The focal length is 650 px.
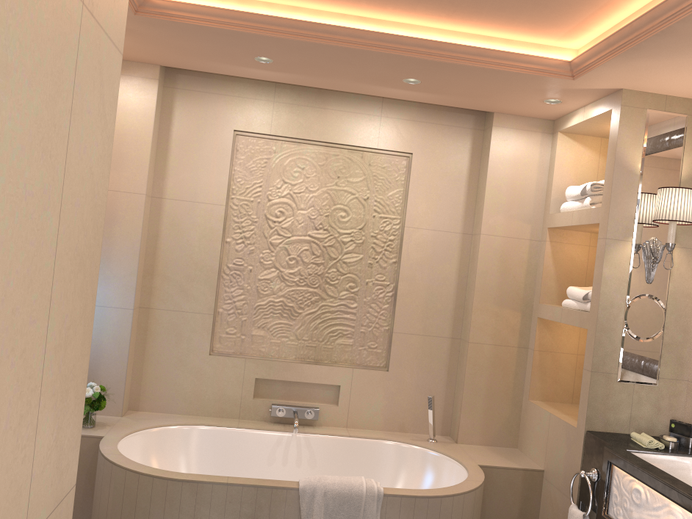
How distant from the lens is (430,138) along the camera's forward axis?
12.9ft

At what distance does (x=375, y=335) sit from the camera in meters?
3.94

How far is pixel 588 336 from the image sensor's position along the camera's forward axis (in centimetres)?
317

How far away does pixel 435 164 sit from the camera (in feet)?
12.9

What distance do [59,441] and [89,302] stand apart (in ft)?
0.63

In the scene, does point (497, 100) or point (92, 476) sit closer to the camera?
point (92, 476)

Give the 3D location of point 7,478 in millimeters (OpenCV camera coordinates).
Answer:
(-353, 229, 679)

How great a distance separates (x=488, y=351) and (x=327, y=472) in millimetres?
1161

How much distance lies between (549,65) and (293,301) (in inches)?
75.0

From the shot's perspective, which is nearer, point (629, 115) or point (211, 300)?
point (629, 115)

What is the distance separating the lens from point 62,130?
2.40 ft

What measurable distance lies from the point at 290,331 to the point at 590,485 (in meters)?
1.82

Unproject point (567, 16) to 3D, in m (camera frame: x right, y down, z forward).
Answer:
(0.92, -1.01, 2.72)

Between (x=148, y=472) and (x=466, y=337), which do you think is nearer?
(x=148, y=472)

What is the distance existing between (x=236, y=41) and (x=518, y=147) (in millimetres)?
1759

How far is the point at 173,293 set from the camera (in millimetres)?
3773

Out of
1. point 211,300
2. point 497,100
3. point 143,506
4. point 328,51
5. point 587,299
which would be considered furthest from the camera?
point 211,300

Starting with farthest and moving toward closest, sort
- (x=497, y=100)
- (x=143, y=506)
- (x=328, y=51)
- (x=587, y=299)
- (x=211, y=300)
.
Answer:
(x=211, y=300) > (x=497, y=100) > (x=587, y=299) > (x=328, y=51) > (x=143, y=506)

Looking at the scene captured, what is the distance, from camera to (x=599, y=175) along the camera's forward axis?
3.83 metres

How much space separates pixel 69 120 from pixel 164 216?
3100mm

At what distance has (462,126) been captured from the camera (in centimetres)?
396

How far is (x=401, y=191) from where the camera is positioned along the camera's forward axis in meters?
3.95

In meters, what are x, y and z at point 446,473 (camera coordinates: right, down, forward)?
(0.55, 1.16, 3.54)
